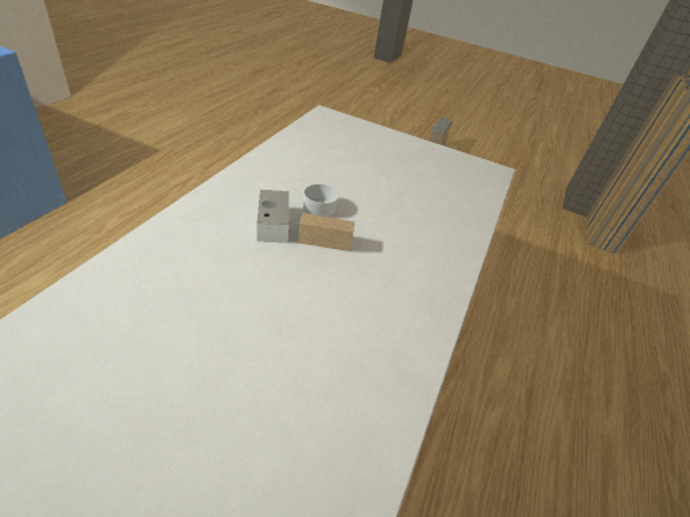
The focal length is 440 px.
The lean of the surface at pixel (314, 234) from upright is 0°.
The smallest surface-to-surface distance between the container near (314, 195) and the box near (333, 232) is 53 millimeters.
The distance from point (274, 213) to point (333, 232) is 111 millimeters.
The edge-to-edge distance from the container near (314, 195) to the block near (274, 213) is 28 millimeters.
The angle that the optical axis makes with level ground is 41°.
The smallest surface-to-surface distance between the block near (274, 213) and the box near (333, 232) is 18 millimeters.
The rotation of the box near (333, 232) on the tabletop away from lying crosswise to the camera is 6°.
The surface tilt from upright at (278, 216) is 89°.
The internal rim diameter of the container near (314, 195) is 65 millimeters.
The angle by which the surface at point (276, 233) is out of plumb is 0°.
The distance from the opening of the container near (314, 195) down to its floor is 31 millimeters.
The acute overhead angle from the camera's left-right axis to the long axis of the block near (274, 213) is 85°.
